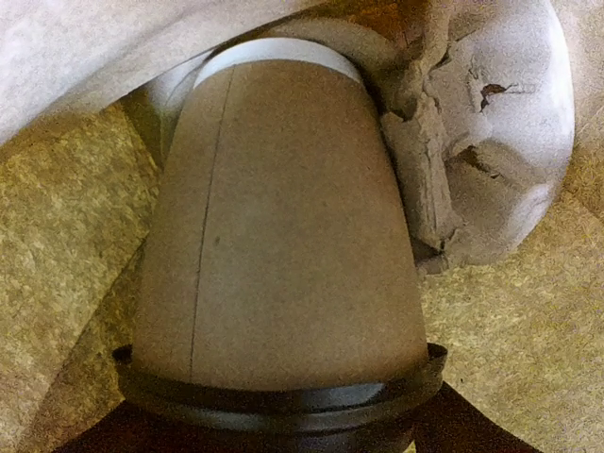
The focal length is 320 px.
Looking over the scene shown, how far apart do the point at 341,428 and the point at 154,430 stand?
46 mm

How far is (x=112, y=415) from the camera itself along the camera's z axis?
0.064m

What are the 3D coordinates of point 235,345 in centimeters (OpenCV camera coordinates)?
(-1.2, 2.4, 6.3)

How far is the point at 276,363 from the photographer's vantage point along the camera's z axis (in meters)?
0.061

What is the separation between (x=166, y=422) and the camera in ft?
0.210

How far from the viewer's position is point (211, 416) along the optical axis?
5.5 centimetres

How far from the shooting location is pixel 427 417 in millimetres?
75

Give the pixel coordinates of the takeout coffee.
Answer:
[274, 255]

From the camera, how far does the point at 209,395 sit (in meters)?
0.058

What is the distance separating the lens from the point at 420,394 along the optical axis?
6.5 cm

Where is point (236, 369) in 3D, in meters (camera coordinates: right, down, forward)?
(-0.012, 0.029, 0.060)

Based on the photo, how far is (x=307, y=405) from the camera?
0.056 meters

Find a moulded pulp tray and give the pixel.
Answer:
(496, 132)
